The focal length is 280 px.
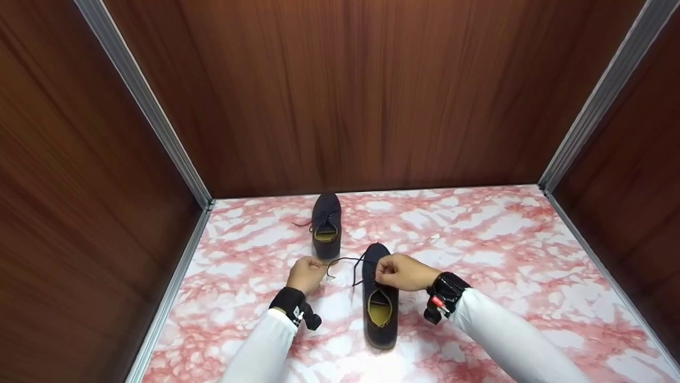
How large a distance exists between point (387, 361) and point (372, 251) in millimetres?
255

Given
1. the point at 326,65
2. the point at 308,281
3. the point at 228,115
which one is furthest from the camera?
the point at 228,115

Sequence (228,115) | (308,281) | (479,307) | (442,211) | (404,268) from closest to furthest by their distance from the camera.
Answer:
(479,307)
(404,268)
(308,281)
(228,115)
(442,211)

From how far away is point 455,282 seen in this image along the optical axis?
0.519m

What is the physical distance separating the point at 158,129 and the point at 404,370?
0.872 m

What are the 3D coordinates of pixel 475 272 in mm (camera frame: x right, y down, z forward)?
(369, 204, 733)

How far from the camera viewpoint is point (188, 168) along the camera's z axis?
91.2 cm

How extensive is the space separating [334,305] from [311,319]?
0.116 meters

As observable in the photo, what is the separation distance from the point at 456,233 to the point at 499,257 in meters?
0.123

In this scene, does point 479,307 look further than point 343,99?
No

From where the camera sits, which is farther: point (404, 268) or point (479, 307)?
point (404, 268)

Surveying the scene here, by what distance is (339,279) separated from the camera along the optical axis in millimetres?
748

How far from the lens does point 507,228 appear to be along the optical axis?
2.693 feet

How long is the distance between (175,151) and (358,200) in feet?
1.962

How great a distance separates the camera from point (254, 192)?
1.010 meters

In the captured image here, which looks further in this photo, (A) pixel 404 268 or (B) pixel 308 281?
(B) pixel 308 281

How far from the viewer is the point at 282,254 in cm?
81.5

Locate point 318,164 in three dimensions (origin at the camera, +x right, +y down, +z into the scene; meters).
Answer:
(-0.052, -0.097, 0.923)

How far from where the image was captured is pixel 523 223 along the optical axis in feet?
2.716

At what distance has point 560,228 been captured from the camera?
808 mm

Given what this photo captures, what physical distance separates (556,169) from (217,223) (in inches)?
43.71

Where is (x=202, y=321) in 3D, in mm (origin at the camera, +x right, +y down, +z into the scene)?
(-330, 316, 697)

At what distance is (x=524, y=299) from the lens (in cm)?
67.3
